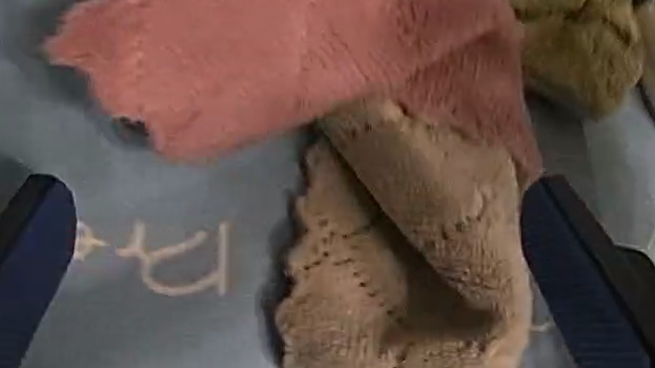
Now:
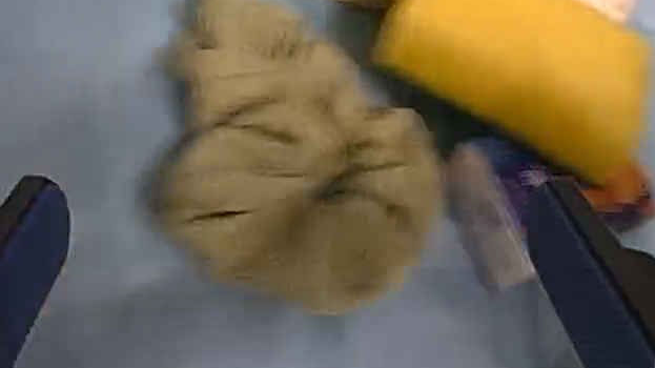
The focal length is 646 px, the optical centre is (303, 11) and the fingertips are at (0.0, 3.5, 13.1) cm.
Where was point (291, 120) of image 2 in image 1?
out of view
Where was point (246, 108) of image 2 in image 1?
out of view
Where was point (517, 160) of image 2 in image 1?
out of view
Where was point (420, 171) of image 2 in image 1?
[626, 14]
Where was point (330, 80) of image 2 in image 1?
out of view
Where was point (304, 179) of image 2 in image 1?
out of view
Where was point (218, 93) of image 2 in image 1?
out of view
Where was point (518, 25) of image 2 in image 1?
out of view
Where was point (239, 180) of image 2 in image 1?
out of view
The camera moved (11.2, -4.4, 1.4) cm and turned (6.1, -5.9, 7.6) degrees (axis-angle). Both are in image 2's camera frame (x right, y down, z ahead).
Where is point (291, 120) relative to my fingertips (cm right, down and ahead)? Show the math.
In image 1: out of view, so can't triangulate
Depth by eye ≈ 18.6 cm
Right of the camera = (x − centre x) × depth / focal length = (291 − 303) × 18.6 / 646 = -0.3 cm
Down from the camera = (y − centre y) × depth / focal length = (120 − 11) × 18.6 / 646 = 3.1 cm
Offset = (right, down, depth) − fingertips = (-0.3, 3.1, 18.6) − (0.0, 3.5, 13.1) = (-0.3, -0.4, 5.5) cm
Is that point where the fingertips would close? no
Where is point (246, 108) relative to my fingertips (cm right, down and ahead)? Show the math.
In image 1: out of view, so can't triangulate
Depth by eye ≈ 18.9 cm
Right of the camera = (x − centre x) × depth / focal length = (246 − 303) × 18.9 / 646 = -1.7 cm
Down from the camera = (y − centre y) × depth / focal length = (108 − 11) × 18.9 / 646 = 2.8 cm
Offset = (right, down, depth) − fingertips = (-1.7, 2.8, 18.9) − (0.0, 3.5, 13.1) = (-1.7, -0.7, 5.8) cm
Is that point where the fingertips would close? no
